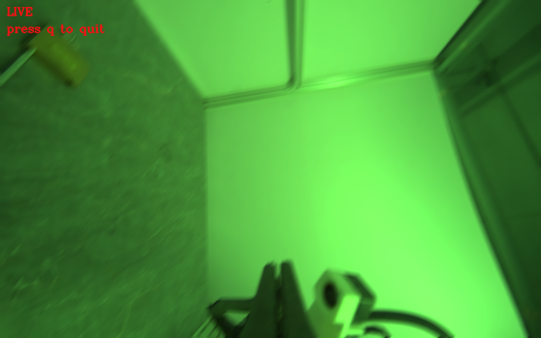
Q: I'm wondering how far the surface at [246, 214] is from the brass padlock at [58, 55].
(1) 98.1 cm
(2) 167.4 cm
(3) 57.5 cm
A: (3) 57.5 cm
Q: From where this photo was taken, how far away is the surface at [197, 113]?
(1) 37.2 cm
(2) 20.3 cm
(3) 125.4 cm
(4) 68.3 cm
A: (4) 68.3 cm
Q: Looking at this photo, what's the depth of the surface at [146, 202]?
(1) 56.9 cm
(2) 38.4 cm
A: (2) 38.4 cm
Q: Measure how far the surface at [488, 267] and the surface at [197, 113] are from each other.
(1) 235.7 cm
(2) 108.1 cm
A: (2) 108.1 cm
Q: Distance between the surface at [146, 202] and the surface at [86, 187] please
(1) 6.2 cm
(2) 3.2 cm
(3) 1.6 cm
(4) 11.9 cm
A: (4) 11.9 cm
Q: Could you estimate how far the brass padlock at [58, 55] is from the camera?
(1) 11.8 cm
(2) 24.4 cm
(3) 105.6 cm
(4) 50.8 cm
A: (2) 24.4 cm
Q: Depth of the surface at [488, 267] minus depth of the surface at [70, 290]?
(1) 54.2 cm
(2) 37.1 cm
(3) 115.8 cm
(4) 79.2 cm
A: (2) 37.1 cm
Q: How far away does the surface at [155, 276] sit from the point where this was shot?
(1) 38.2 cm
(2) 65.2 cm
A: (1) 38.2 cm
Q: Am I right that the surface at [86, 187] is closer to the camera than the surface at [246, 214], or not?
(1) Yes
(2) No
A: (1) Yes
